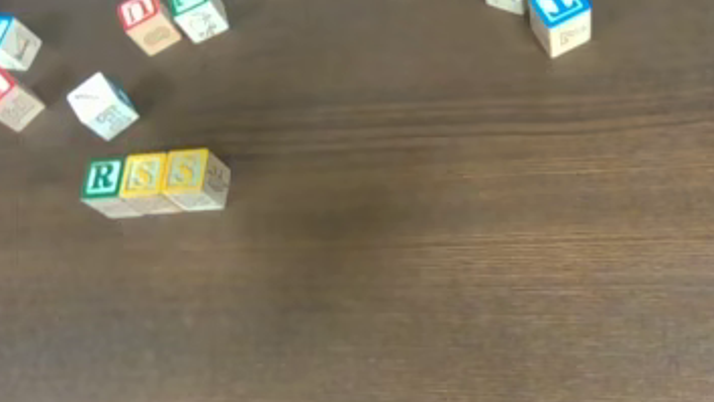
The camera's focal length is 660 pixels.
Depth-wise, the spot at <510, 73> or the spot at <534, 273>: which comes first? The spot at <534, 273> is nearer the lens.
In this picture, how far from the camera is the spot at <607, 247> in centimeters? No need to be exact. About 37 cm from the camera.
I'd like the distance from the camera to the spot at <348, 336>. In centimeters, please. No need to be exact. I'd say 40 cm.
How far away from the viewer does the spot at <409, 263> sit in centimeters? No need to be exact. About 40 cm from the camera.
Give me the range from the camera to the spot at <530, 102>. In centimeters, please. No need to be exact. I'd estimate 42 cm.
